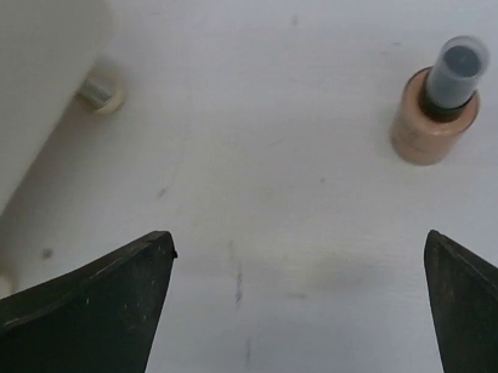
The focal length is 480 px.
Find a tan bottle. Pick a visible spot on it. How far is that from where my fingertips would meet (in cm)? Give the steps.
Where the fingertips would meet: at (297, 246), depth ≈ 14.9 cm
Tan bottle: at (440, 101), depth ≈ 20.5 cm
Forward = object depth - fingertip depth = 20.5 - 14.9 = 5.6 cm
Right of the fingertips ≈ 5.9 cm
Down from the fingertips ≈ -5.6 cm
Total distance = √(forward² + right² + down²) = √(5.6² + 5.9² + (-5.6)²) = 9.9 cm
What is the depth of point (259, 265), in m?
0.26
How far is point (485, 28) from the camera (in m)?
0.29
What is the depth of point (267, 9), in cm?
29.4
